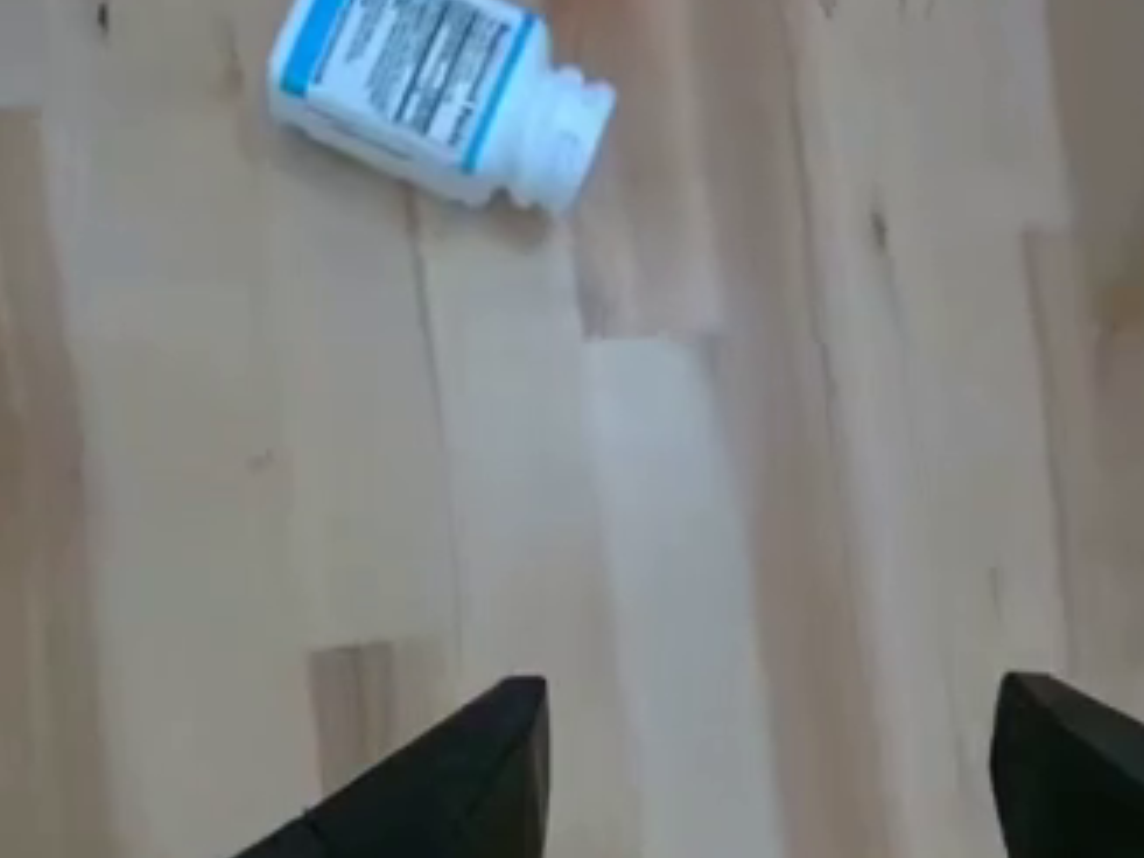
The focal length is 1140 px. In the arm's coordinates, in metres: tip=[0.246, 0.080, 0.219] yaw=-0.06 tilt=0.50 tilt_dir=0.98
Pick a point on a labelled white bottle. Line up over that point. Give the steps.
Labelled white bottle: pixel (414, 75)
Going straight down, the gripper lands at: (505, 646)
Offset right in the image ~ -0.030 m
Offset up in the image ~ 0.146 m
Image right, in the arm's axes = (cos(yaw), sin(yaw)) = (cos(-0.06), sin(-0.06)) = (0.998, -0.060)
Image up, in the arm's axes = (-sin(yaw), cos(yaw)) = (0.060, 0.998)
Move = offset right * image right + offset up * image up = -0.030 * (0.998, -0.060) + 0.146 * (0.060, 0.998) = (-0.021, 0.148) m
New position = tip + move = (0.246, 0.080) + (-0.021, 0.148) = (0.225, 0.228) m
Distance to move = sqrt((-0.021)**2 + 0.148**2) = 0.149 m
Lined up before moving (within 0.02 m)? 0.149 >= 0.02, so no
